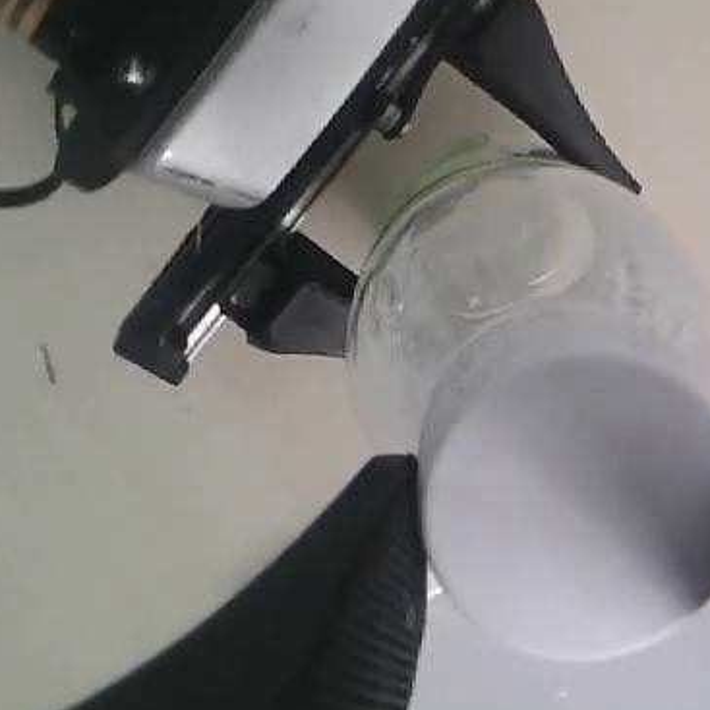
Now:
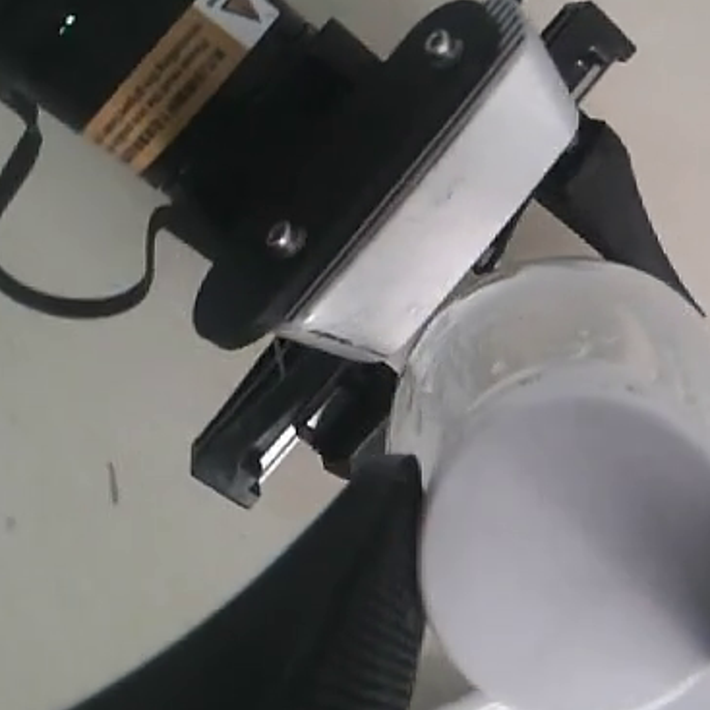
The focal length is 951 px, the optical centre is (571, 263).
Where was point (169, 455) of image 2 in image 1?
[101, 338]
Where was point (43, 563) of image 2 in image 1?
out of view
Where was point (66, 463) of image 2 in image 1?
out of view
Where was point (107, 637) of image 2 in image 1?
[57, 518]
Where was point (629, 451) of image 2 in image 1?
moved
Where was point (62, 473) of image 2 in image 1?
out of view
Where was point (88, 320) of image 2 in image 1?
[0, 206]
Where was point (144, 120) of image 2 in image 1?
out of view
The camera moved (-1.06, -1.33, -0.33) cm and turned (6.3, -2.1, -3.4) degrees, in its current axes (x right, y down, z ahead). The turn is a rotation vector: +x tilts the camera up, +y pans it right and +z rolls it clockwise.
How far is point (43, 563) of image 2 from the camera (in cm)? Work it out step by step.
Match in image 1: out of view, so can't triangulate
Estimated depth ~ 30.6 cm
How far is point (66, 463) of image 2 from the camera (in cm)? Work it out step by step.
Match in image 1: out of view, so can't triangulate
Estimated depth ~ 31.1 cm
